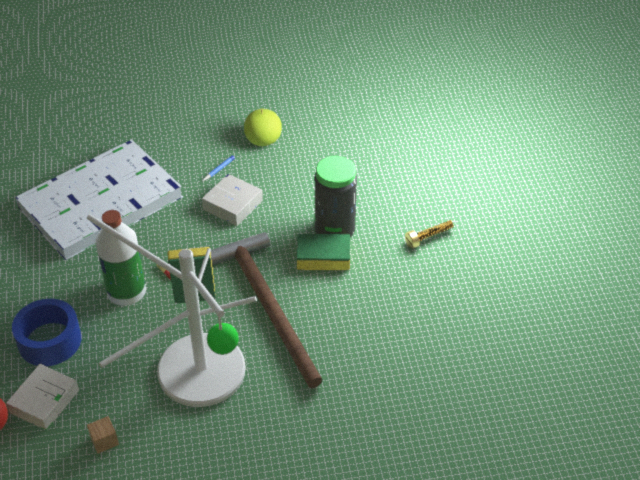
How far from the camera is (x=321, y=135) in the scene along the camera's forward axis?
2.068m

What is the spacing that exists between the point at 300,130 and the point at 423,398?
2.197 feet

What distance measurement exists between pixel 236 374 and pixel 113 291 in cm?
26.4

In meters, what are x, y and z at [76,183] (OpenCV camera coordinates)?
(-0.448, -0.104, 1.933)

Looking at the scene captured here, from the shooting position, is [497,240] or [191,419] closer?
[191,419]

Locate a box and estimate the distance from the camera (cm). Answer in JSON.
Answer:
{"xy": [42, 396], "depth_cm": 160.7}

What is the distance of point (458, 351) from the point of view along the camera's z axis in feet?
5.579

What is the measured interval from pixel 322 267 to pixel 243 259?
13.7 centimetres

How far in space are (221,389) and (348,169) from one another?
0.431m

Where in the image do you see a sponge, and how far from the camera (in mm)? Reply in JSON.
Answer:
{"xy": [323, 252], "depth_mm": 1809}

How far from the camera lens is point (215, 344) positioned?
1.393 metres

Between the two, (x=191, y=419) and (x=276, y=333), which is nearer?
(x=191, y=419)

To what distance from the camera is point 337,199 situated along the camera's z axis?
1.783 m

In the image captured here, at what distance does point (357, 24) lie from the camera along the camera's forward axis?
2.325 metres

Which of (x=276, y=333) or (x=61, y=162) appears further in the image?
(x=61, y=162)

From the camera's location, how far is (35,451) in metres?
1.573

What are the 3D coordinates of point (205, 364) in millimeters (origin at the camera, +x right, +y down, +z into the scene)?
(-180, 195, 1651)

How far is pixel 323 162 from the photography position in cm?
179.2

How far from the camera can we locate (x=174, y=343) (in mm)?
1695
